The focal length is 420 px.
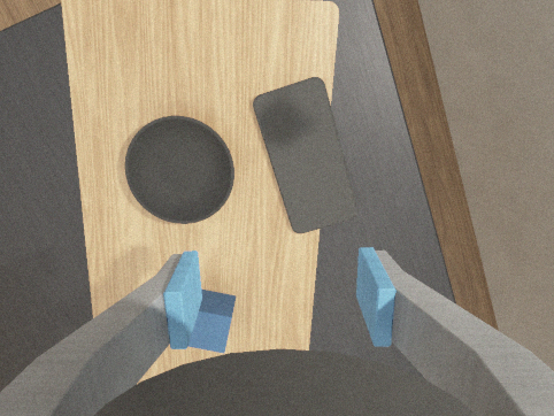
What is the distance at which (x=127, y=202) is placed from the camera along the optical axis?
0.421m

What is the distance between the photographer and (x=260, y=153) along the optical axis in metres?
0.406

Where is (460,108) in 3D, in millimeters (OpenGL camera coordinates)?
(454, 247, -1054)

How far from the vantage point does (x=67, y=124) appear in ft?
1.308

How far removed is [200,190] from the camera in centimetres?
41.3

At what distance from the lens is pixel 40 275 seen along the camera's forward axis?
1.464ft

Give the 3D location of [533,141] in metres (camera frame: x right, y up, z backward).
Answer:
(0.467, 0.120, -0.774)

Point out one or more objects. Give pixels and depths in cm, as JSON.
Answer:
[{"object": "bowl", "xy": [179, 169], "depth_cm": 40.7}, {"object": "phone", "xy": [306, 154], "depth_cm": 39.7}, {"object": "cube", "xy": [213, 322], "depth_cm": 41.2}]

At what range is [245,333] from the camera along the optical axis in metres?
0.466

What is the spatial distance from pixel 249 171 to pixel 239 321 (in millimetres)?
170

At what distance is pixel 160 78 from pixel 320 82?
147 millimetres

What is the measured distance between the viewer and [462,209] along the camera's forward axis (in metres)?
1.248

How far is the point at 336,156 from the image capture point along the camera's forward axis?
1.306 feet
